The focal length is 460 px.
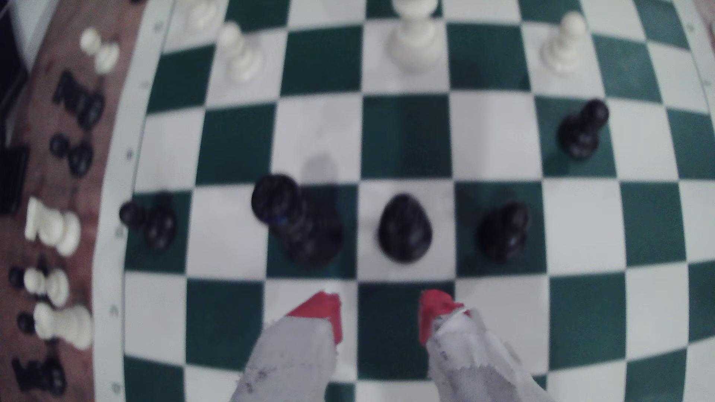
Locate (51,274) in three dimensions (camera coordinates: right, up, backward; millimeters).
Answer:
(-172, -34, -181)

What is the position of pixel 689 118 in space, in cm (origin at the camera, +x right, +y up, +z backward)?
(16.2, 4.8, -17.8)

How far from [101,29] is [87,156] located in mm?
100

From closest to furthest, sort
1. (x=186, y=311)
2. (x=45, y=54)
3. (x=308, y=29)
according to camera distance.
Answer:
1. (x=186, y=311)
2. (x=308, y=29)
3. (x=45, y=54)

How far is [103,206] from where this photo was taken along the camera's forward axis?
7.75 inches

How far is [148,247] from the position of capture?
188 millimetres

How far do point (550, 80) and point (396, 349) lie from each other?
135mm

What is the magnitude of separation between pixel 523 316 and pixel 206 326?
0.421ft

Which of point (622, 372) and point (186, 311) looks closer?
point (622, 372)

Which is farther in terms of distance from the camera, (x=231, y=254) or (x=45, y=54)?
(x=45, y=54)

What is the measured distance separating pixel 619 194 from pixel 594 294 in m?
0.04

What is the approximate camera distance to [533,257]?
0.563 ft

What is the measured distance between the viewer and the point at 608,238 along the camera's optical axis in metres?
0.17

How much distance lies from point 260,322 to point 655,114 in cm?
20.5

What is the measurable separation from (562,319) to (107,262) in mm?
207

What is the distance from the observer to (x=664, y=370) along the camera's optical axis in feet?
0.49

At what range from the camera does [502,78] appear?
0.19m

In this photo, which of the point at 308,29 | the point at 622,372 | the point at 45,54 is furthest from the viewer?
the point at 45,54

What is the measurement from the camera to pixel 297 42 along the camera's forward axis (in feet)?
0.67

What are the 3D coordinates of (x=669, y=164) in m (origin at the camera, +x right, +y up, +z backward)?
(0.139, 0.022, -0.174)

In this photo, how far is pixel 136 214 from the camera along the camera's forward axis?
0.17m

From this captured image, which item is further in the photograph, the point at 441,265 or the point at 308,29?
the point at 308,29

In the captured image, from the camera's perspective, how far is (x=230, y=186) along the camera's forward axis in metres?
0.19
